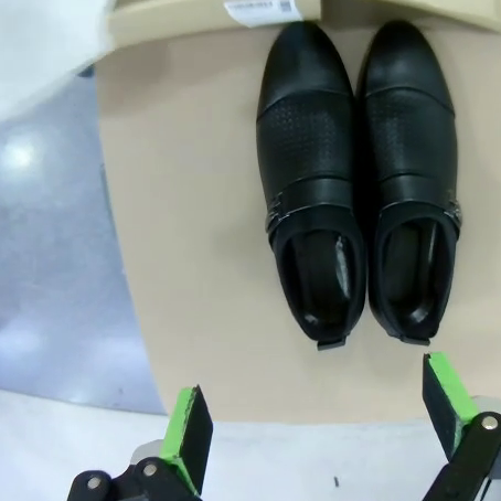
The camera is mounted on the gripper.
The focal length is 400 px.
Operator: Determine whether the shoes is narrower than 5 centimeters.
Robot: No
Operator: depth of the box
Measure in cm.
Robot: 26.5 centimeters
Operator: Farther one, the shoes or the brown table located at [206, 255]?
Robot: The brown table
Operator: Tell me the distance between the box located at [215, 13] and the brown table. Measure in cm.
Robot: 23.4 centimeters
